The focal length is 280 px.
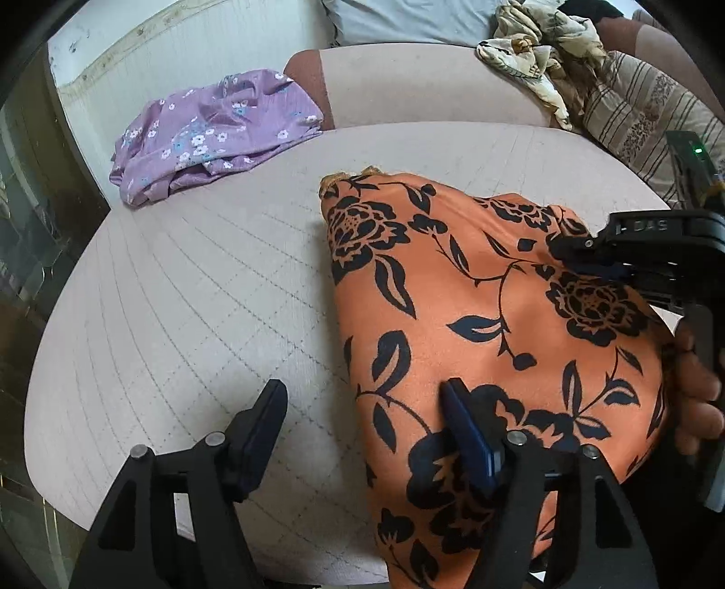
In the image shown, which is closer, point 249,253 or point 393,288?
point 393,288

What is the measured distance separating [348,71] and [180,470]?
2.301ft

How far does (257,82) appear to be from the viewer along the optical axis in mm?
411

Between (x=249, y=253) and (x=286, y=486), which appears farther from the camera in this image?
(x=249, y=253)

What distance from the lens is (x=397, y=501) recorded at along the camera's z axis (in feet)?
0.290

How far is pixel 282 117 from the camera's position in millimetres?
462

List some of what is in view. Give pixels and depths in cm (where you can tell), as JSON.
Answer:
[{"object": "cream patterned cloth", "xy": [535, 45]}, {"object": "grey pillow", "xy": [408, 17]}, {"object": "striped cushion", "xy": [643, 104]}, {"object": "pink quilted cushion", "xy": [204, 295], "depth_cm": 23.1}, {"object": "purple floral garment", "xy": [212, 132], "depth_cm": 37.9}]

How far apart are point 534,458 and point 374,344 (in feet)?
0.254

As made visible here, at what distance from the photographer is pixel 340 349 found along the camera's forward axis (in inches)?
7.43

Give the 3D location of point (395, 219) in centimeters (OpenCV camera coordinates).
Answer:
(2.1, -5.6, 16.5)

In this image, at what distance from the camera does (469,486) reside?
0.083 metres

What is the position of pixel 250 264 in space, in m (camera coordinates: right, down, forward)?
(-0.108, -0.044, 0.251)

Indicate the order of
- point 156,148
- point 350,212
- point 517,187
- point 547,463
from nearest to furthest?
point 547,463
point 350,212
point 517,187
point 156,148

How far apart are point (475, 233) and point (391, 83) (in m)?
0.542

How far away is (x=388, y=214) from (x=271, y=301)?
0.384 feet

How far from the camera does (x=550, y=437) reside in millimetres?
94

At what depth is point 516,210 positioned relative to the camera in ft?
0.671

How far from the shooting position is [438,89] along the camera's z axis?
481 mm
